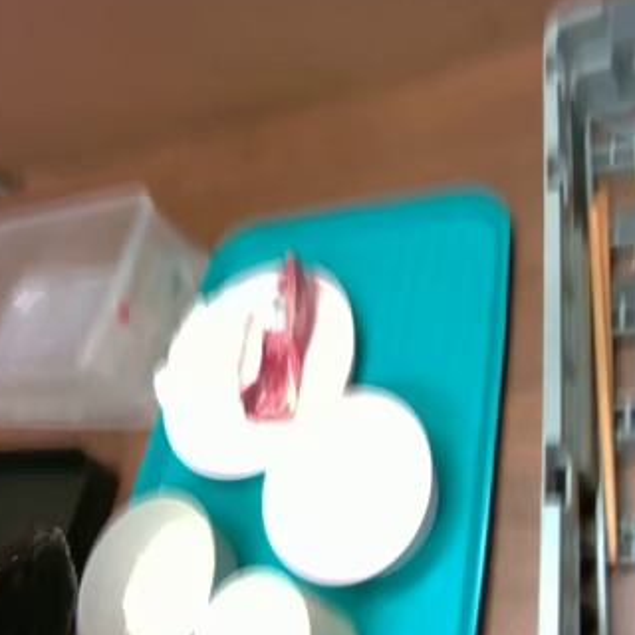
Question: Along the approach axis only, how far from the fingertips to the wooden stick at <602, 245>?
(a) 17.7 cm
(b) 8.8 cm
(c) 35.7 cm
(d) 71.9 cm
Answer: c

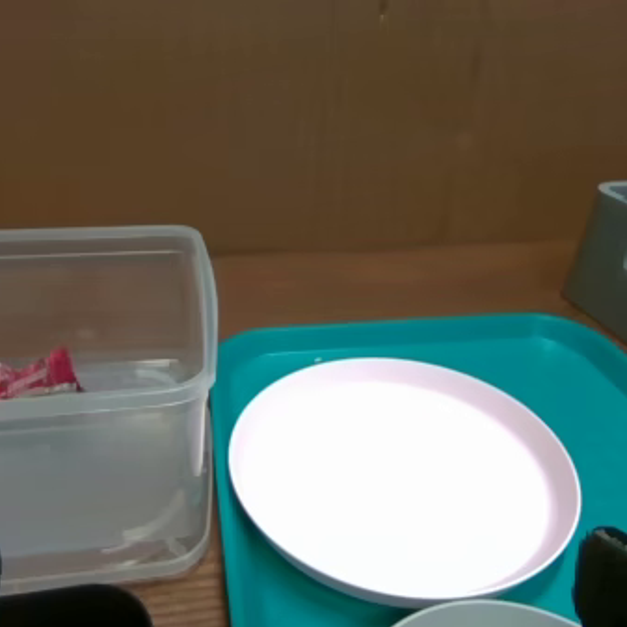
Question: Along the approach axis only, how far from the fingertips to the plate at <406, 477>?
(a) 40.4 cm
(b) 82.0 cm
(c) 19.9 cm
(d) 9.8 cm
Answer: c

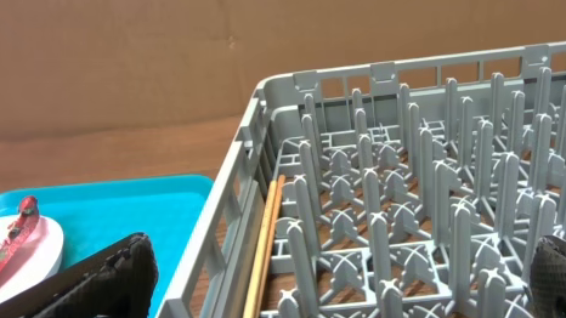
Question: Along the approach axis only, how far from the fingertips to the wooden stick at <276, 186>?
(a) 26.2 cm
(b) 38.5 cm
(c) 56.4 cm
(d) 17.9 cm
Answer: a

